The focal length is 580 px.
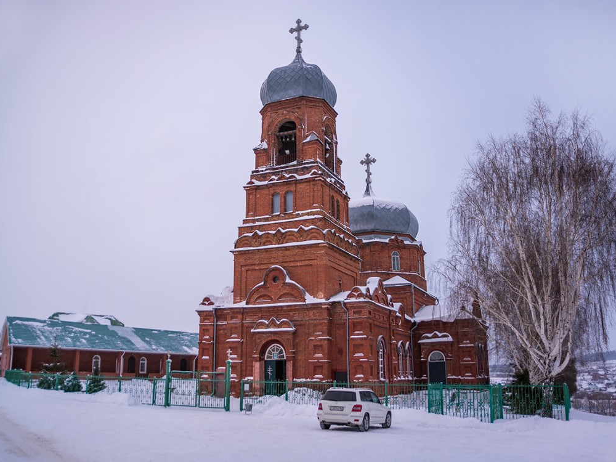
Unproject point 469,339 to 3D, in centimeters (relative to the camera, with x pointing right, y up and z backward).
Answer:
(1004, -675, -3591)

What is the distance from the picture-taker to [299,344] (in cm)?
2884

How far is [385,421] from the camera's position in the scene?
17.0 m

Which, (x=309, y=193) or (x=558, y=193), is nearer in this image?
(x=558, y=193)

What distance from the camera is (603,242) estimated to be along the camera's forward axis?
1922 cm

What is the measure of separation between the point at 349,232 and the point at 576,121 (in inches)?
647

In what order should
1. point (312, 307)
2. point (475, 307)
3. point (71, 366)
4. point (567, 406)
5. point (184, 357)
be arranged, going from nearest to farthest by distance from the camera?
point (567, 406)
point (312, 307)
point (475, 307)
point (71, 366)
point (184, 357)

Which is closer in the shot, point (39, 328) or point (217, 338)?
point (217, 338)

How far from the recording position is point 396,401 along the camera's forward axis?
22.3m

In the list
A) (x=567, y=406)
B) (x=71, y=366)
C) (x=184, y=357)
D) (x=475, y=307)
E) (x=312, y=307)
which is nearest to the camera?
(x=567, y=406)

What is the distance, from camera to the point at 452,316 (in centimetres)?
3256

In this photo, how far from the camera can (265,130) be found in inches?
1307

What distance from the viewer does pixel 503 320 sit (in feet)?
67.0

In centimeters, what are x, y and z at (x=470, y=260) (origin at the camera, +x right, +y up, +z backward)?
(598, -107, -2124)

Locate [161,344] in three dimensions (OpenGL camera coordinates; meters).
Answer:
(-13.23, -10.18, -51.91)

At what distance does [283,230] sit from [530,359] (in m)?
13.7

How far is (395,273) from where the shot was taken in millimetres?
41169

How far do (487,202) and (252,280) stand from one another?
14.1 meters

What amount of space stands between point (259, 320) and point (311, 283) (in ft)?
10.7

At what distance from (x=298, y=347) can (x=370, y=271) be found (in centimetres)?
1366

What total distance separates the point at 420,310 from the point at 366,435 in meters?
26.6

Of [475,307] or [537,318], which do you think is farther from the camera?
[475,307]

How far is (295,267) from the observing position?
3011 cm
